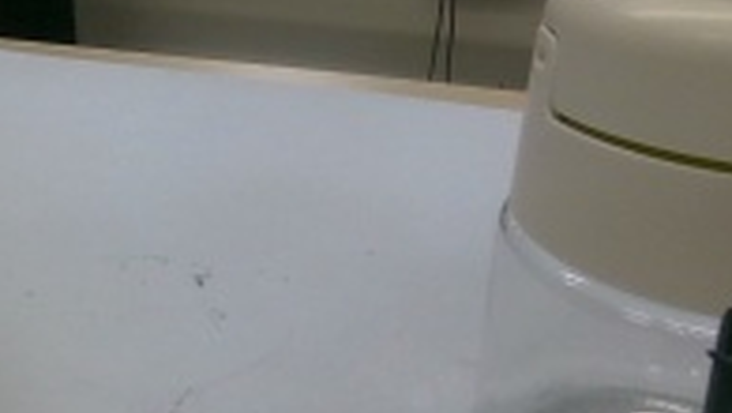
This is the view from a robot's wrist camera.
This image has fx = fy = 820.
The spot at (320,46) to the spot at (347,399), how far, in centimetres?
approx. 150.0 centimetres
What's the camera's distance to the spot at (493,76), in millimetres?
approx. 1610 millimetres
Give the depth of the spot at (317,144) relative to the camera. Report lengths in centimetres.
approx. 39.5 centimetres
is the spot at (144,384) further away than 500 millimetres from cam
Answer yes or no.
no
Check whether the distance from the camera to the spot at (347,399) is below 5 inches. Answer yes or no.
no
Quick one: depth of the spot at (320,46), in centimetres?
approx. 167.6 centimetres
